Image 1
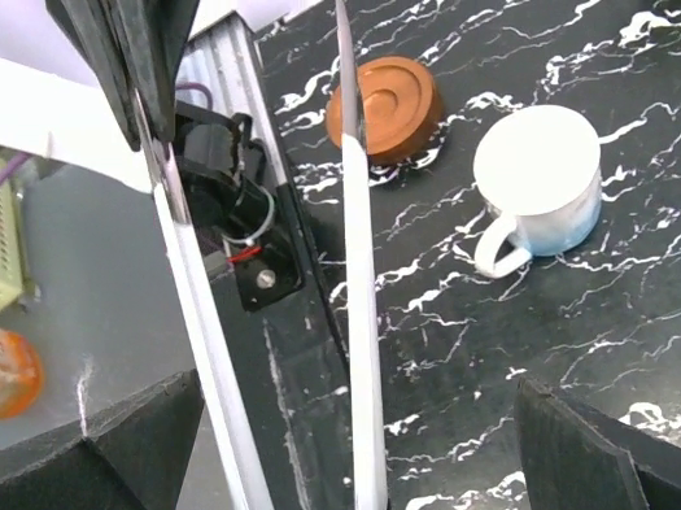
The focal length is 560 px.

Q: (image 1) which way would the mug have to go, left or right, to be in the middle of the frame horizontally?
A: left
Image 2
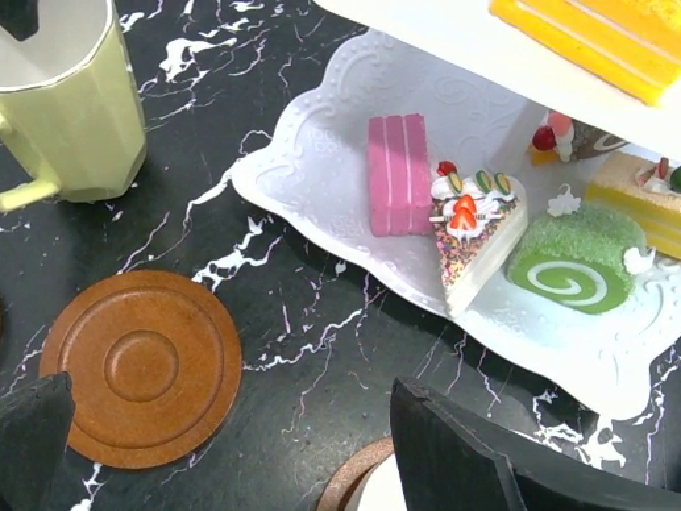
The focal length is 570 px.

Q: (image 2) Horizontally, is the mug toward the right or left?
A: left
